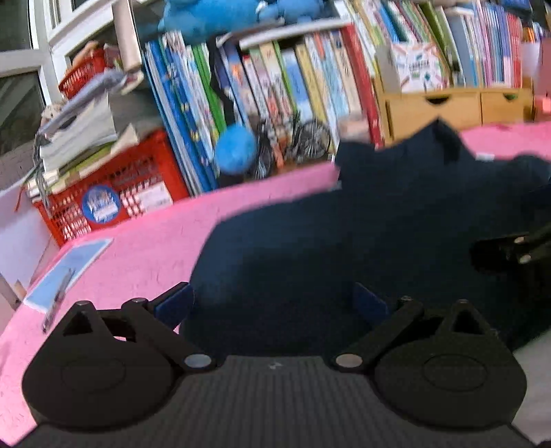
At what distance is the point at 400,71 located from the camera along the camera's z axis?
34.4cm

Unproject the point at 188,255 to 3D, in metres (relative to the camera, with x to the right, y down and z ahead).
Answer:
(-0.096, 0.037, 0.272)

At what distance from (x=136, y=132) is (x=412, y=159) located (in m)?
0.352

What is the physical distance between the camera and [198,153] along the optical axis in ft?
1.315

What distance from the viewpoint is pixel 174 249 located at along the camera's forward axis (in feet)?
0.959

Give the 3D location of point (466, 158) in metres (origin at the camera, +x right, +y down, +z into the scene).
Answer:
(0.212, -0.071, 0.222)

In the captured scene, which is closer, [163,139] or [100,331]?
[100,331]

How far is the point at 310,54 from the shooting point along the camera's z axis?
1.202 ft

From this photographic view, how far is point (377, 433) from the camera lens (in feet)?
0.110

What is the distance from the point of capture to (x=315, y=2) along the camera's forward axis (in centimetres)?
32.2

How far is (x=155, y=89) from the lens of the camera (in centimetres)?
33.3

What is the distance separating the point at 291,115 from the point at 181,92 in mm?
187

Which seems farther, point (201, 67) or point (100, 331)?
point (201, 67)

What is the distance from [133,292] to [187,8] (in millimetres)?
419

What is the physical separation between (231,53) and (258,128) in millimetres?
140

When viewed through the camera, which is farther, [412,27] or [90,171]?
[412,27]

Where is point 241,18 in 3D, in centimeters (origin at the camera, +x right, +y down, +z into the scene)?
(-5.6, -33.4, 32.3)

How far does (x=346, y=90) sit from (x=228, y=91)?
0.202 meters

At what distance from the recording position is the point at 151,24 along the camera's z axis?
0.331 meters

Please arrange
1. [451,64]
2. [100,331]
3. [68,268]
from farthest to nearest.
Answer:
[451,64]
[68,268]
[100,331]

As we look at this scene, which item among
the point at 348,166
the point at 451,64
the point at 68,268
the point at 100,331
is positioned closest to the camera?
the point at 100,331

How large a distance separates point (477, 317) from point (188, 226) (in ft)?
1.086

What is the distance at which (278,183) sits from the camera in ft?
1.241
